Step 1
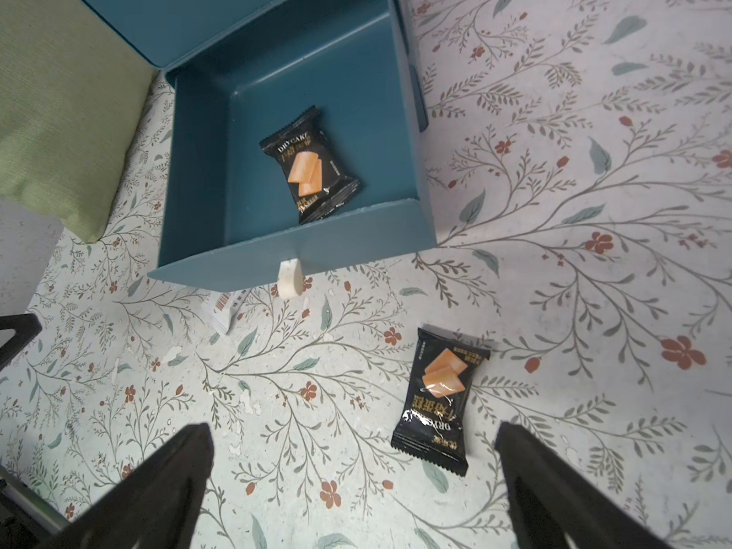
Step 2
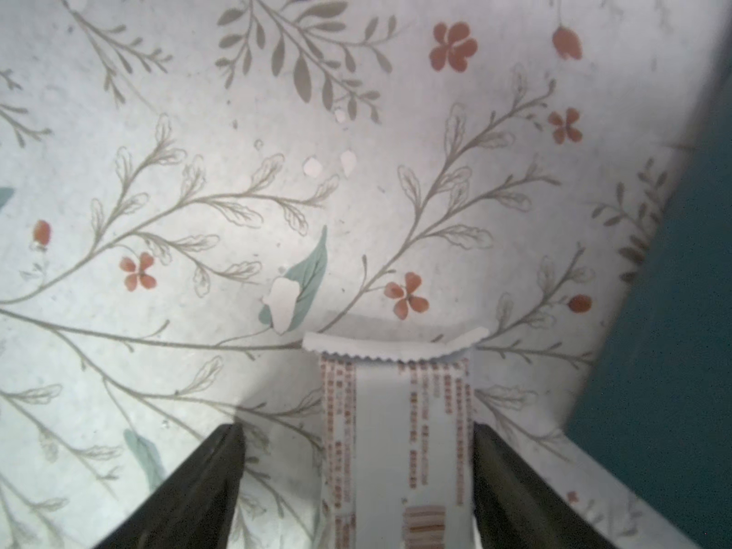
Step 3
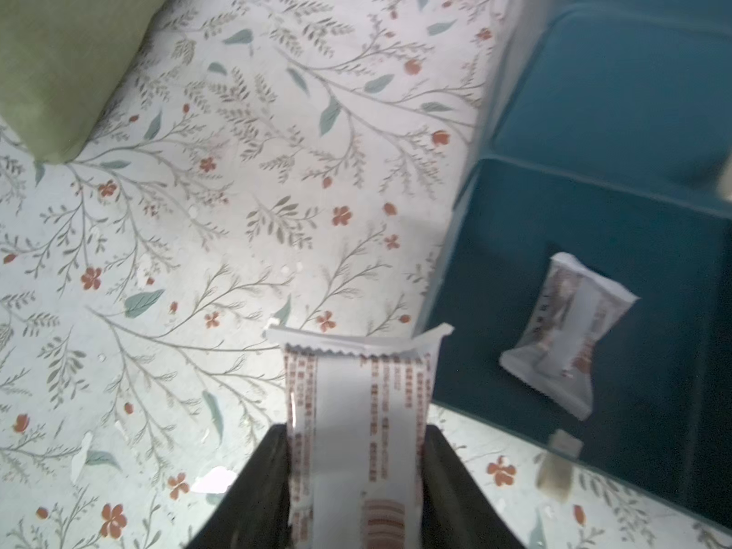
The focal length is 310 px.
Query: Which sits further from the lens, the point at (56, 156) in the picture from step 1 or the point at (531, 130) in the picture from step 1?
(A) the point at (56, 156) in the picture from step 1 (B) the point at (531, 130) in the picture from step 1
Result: (A) the point at (56, 156) in the picture from step 1
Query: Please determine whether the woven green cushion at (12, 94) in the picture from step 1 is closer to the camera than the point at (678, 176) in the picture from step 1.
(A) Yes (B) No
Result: (B) No
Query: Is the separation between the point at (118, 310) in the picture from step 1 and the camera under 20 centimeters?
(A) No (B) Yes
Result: (A) No
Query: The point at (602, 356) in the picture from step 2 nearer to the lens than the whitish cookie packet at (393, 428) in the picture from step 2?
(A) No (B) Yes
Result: (A) No
